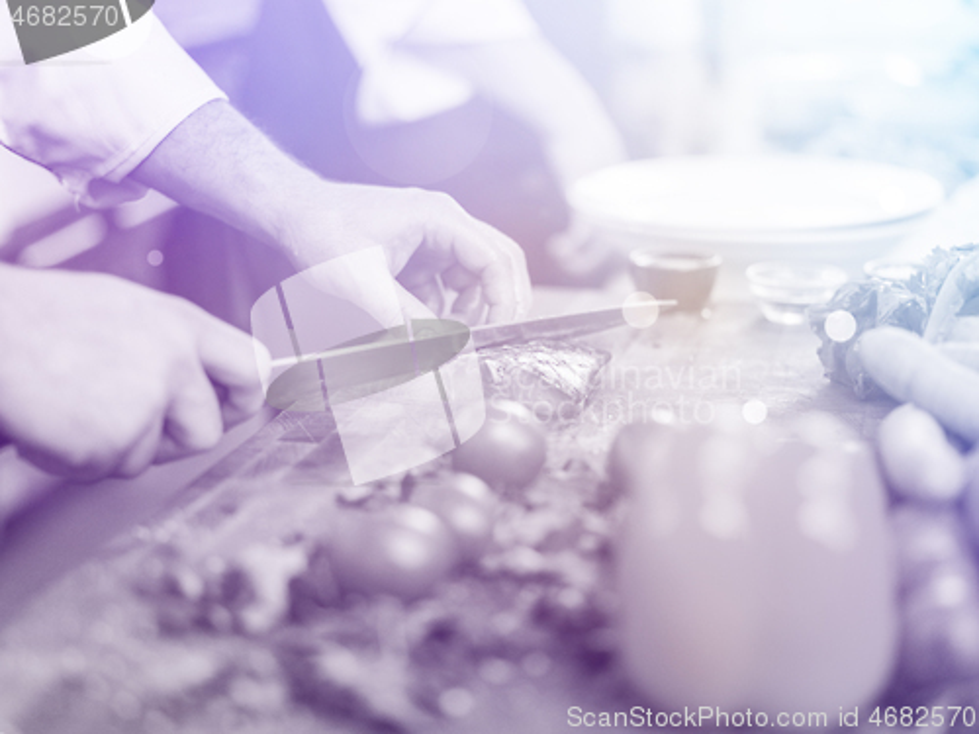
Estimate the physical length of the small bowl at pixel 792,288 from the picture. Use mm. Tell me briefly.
63 mm, roughly.
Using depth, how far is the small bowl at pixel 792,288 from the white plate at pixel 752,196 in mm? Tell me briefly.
Straight line: 72 mm.
